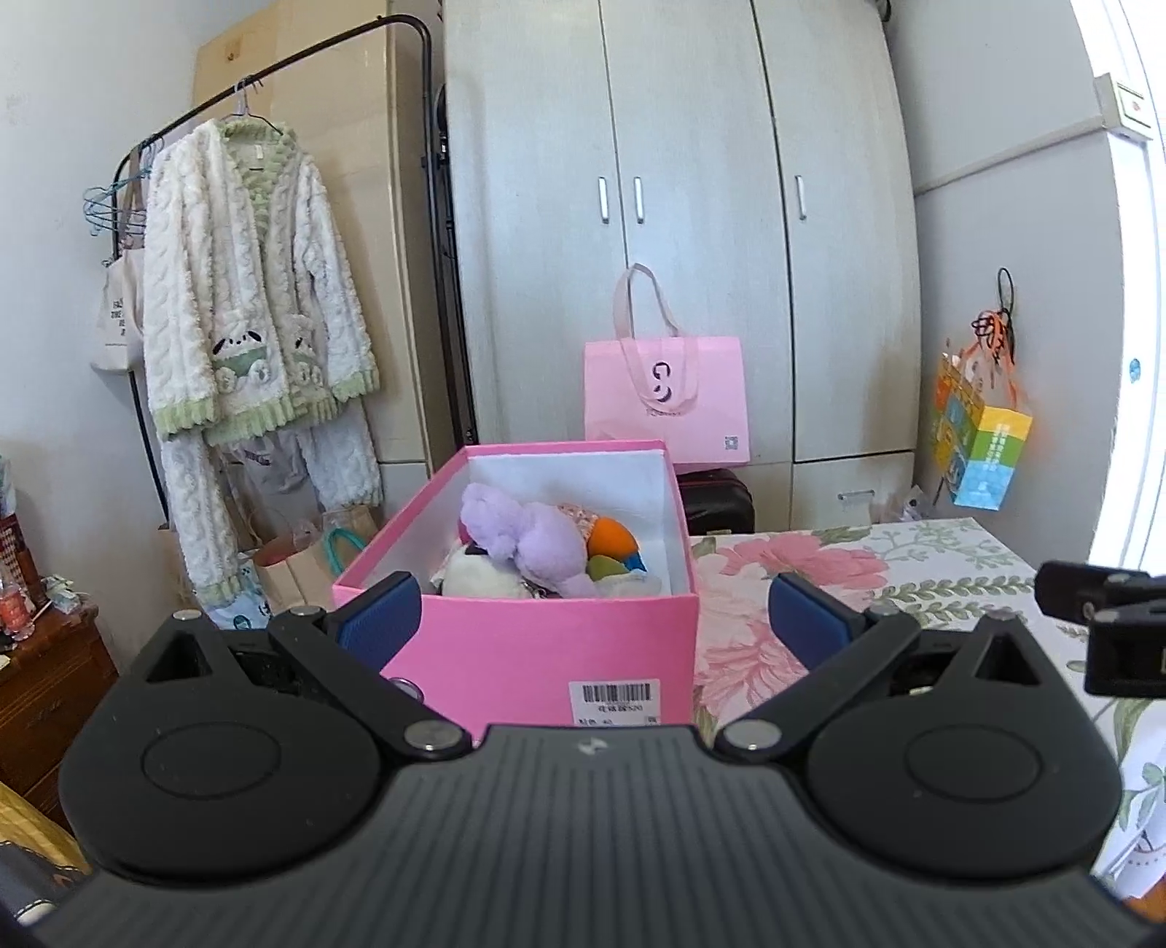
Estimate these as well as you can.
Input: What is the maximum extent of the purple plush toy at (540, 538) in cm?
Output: 10.0 cm
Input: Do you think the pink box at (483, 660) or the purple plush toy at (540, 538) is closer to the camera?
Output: the pink box
